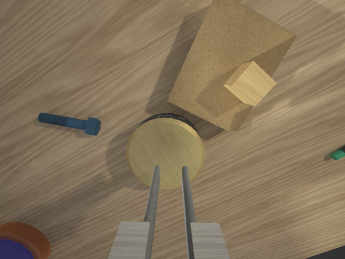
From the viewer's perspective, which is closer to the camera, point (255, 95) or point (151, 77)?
point (255, 95)

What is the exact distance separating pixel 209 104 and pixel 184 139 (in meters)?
0.044

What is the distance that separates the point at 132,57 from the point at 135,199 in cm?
18.6

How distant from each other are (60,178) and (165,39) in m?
0.225

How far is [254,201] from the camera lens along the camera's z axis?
22.2cm

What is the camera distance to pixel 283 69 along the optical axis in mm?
173

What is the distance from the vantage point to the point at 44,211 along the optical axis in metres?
0.238

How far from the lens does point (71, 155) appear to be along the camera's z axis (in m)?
0.210

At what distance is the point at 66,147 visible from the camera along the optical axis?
0.207 metres

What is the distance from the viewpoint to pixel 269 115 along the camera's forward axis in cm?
18.8

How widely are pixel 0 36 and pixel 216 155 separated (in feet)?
0.907

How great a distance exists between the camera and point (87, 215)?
0.781 feet

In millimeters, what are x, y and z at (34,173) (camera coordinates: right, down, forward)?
(-189, 59, 220)

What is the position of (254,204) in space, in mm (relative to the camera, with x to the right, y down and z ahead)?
(114, 104, 223)

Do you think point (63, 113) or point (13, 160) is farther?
point (13, 160)

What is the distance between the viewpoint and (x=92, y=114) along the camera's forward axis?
0.194m

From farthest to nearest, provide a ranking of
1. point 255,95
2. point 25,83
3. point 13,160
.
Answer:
point 13,160 → point 25,83 → point 255,95

